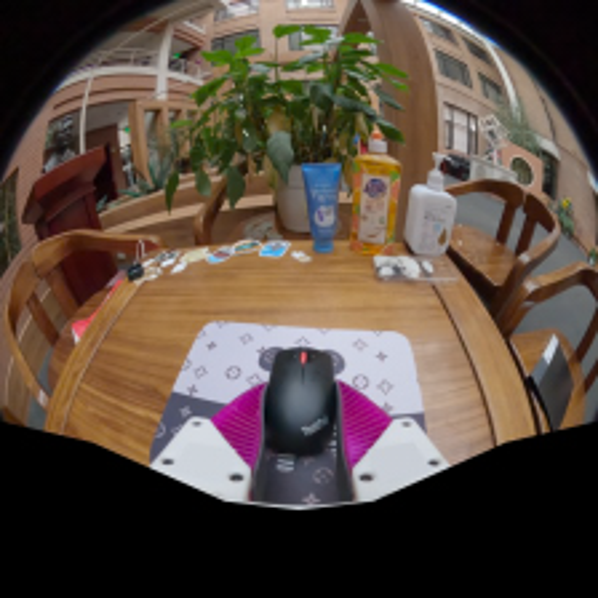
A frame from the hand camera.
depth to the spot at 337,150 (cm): 75.4
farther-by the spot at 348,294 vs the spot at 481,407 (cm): 15.7
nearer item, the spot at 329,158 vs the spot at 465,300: spot at 465,300
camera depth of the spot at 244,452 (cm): 7.9
